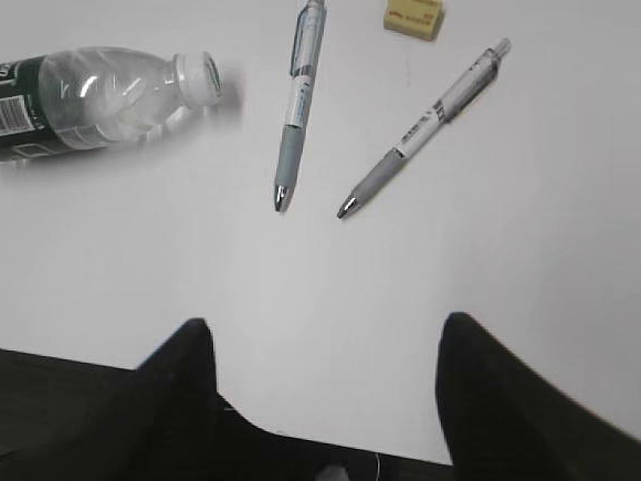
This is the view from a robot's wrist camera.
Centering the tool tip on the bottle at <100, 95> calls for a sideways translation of 0.128 metres to the left.
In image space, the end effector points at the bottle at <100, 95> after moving up.
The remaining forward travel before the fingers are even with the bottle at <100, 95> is 0.231 metres.
